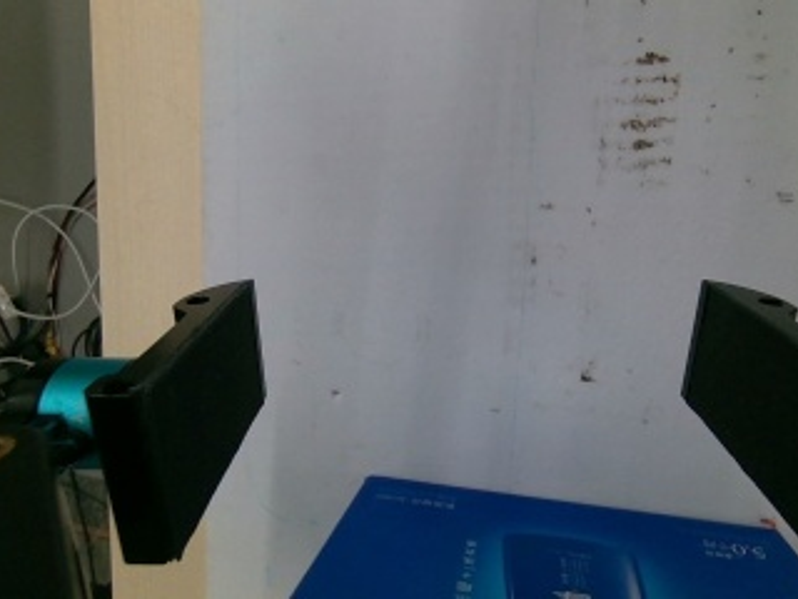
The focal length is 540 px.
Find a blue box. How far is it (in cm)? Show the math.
Position in the image: (432, 542)
Edge pixels: (330, 537), (781, 537)
Size in pixels = 781 - 330 = 451 px
Physical size ~ 25.2 cm
Distance from the camera = focal length * physical size / size in pixels = 540 * 25.2 / 451 = 30.2 cm
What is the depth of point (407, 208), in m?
0.32
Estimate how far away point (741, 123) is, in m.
0.29
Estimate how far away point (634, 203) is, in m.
0.30
